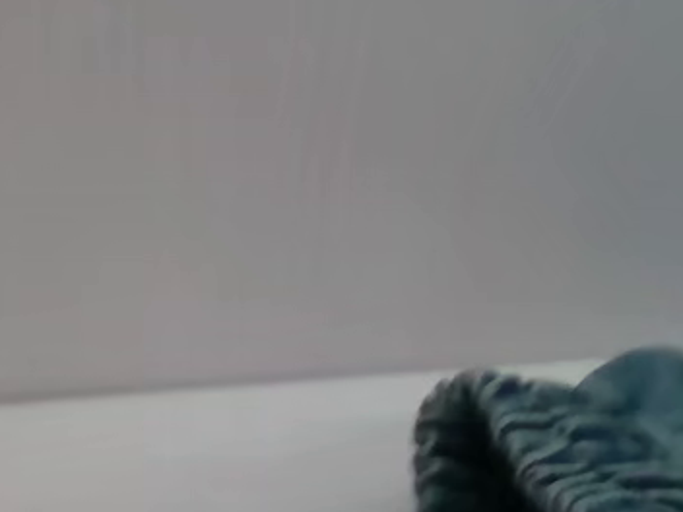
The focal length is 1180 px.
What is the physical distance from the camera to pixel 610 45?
0.338 m

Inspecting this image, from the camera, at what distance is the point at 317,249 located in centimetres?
33.9

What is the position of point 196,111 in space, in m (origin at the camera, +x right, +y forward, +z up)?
(-0.037, 0.307, 0.037)

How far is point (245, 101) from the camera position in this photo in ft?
1.018

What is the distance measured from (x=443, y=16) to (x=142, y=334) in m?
0.121

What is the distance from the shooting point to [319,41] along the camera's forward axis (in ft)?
1.014

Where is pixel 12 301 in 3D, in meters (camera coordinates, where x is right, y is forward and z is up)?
(-0.087, 0.317, -0.012)

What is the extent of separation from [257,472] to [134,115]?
10.1cm

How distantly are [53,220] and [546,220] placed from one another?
0.146 metres

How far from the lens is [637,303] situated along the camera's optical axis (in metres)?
0.389

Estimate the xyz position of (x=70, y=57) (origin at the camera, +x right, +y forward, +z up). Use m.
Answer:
(-0.066, 0.291, 0.048)

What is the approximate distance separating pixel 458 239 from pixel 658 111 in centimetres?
7.2

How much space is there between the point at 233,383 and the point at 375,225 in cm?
6.4

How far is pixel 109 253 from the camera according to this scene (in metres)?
0.319

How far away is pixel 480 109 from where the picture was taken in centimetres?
33.4

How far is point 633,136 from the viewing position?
0.356 meters

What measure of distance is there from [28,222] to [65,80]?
3.9 cm

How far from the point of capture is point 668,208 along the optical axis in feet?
1.225
